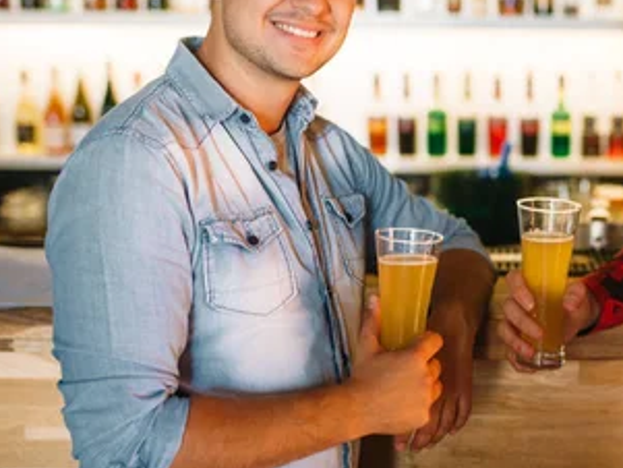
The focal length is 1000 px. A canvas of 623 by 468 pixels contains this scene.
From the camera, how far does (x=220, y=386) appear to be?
123cm

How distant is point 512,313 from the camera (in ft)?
4.83

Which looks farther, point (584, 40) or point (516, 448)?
point (584, 40)

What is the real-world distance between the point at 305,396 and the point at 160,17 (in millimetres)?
2531

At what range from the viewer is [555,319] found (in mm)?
1445

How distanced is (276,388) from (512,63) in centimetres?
278

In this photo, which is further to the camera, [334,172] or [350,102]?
[350,102]

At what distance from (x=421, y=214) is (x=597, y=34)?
2321mm

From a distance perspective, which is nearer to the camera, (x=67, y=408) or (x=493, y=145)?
(x=67, y=408)

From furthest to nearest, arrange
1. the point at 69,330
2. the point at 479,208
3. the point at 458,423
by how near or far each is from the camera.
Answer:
the point at 479,208 → the point at 458,423 → the point at 69,330

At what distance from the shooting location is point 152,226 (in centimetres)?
113

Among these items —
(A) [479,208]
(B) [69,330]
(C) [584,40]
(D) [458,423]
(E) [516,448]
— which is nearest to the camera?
(B) [69,330]

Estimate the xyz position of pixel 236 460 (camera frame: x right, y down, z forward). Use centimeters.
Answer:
(-8, 25, 114)

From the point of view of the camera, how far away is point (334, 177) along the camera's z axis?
153 centimetres

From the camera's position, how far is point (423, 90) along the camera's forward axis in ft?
12.5

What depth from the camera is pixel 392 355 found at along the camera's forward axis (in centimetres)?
123

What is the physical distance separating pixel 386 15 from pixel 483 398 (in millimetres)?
1839

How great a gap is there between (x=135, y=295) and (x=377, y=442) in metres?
0.89

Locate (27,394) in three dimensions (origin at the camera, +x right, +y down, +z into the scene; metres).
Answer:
(-0.52, 0.30, 1.95)

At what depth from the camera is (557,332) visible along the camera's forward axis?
1456 mm

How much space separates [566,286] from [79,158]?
738 millimetres

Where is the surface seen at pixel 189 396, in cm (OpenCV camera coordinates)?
(-14, 18, 115)

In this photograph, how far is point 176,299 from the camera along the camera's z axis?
3.74 ft
